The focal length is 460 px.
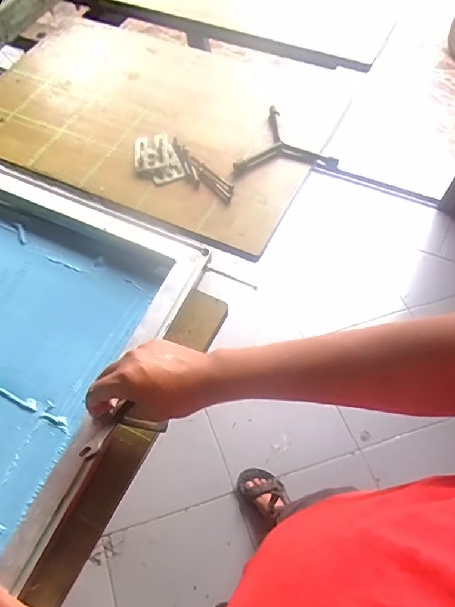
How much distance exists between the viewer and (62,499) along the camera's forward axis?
0.440 m

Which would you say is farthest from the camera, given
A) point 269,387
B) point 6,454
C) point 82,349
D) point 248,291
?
point 248,291

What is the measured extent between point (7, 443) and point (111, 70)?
688 mm

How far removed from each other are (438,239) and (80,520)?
1.784 m

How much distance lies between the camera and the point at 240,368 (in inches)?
16.52

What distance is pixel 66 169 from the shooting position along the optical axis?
724mm

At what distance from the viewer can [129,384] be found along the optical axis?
421 millimetres

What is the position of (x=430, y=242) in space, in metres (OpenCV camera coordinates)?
(0.778, -0.230, 1.863)

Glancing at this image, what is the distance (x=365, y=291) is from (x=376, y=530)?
1.633m

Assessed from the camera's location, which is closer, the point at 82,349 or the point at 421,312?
the point at 82,349

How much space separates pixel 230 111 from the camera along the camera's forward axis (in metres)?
0.806

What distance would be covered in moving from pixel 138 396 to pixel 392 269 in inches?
63.16

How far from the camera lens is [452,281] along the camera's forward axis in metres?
1.803

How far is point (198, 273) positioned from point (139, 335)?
0.116 m

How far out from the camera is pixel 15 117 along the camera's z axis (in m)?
0.790

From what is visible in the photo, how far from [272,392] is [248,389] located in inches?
0.86

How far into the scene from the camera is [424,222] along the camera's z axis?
1.907 m

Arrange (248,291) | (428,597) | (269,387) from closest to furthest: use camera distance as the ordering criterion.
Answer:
(428,597), (269,387), (248,291)

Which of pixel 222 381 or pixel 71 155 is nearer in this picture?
pixel 222 381

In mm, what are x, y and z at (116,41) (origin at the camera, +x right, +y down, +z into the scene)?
(-212, -495, 907)

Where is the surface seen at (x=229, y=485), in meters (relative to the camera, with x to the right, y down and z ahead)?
(0.005, 0.540, 1.343)

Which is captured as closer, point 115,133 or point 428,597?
point 428,597

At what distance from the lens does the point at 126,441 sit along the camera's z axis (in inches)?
19.49
